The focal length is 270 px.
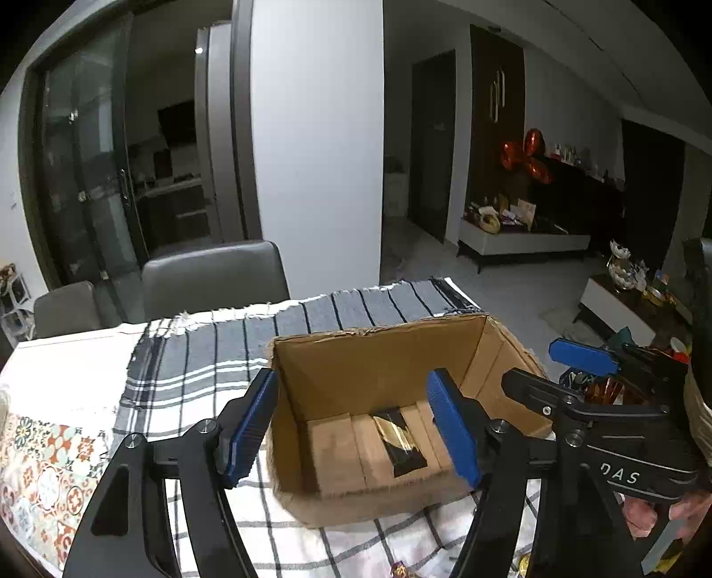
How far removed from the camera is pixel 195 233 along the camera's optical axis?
2809 mm

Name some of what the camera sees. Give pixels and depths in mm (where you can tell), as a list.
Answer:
- black cracker packet [398,444]: 285 mm
- open cardboard box [378,331]: 254 mm
- patterned cloth [44,467]

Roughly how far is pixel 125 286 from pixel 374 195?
4.984 ft

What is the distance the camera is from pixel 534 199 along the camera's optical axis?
2151mm

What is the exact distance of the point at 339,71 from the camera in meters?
0.866

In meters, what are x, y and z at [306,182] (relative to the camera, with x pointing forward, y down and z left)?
(1.137, -0.542, 0.207)

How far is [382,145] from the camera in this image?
1.114 meters

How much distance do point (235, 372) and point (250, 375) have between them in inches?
1.12

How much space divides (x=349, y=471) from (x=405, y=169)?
3534 mm

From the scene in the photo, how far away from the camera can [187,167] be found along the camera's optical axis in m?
2.647

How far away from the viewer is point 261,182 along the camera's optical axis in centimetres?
108.6

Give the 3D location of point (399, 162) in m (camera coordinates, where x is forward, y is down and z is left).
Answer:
(3.158, -1.799, -0.603)

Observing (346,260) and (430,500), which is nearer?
(430,500)

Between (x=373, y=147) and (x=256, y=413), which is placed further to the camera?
(x=373, y=147)

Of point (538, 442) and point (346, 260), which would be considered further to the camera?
point (346, 260)

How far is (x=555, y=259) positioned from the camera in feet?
8.227

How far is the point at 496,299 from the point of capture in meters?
1.850

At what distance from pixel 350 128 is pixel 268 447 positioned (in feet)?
4.069
